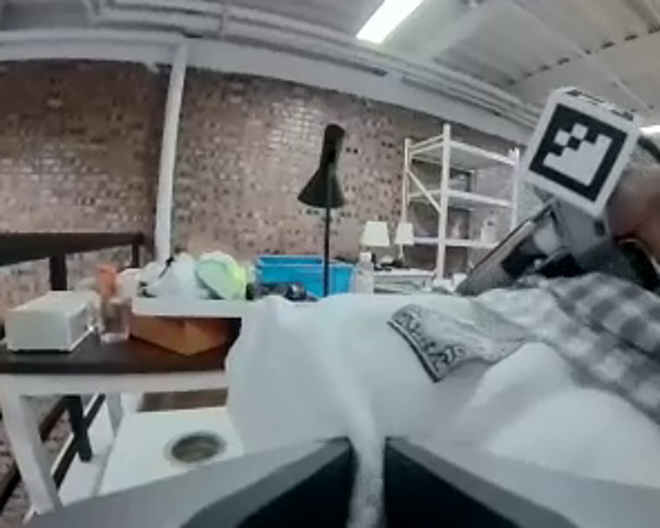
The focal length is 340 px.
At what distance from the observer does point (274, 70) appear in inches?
108.95

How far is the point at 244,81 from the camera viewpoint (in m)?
2.732

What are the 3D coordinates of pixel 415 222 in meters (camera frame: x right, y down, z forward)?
(0.850, -0.421, 3.316)

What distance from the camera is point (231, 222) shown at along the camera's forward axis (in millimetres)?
2779

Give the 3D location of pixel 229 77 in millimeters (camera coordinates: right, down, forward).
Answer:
(-880, -1602, 2684)

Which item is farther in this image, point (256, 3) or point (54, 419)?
point (256, 3)

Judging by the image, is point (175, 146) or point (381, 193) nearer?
point (175, 146)

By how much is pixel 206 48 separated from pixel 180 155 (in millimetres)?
965

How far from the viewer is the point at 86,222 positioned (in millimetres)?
2407

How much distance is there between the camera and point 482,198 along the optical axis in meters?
2.901

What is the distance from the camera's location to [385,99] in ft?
10.271

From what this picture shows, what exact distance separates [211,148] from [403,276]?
1.864 metres

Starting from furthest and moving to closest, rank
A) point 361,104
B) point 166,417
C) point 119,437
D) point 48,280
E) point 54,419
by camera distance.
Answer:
point 361,104, point 48,280, point 54,419, point 166,417, point 119,437

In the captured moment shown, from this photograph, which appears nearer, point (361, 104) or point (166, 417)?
point (166, 417)

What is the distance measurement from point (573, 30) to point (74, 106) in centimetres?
428.7

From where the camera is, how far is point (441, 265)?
2.730 metres

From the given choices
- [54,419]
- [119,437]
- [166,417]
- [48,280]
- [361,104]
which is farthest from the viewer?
[361,104]

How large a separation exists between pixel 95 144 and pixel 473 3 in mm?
2865

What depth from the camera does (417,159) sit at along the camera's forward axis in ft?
10.764

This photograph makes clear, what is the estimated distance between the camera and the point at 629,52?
6.988 feet

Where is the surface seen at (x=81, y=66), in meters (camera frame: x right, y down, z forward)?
(-2.069, -1.631, 2.274)

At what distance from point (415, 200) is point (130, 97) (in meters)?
2.713

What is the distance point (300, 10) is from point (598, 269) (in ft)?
10.788
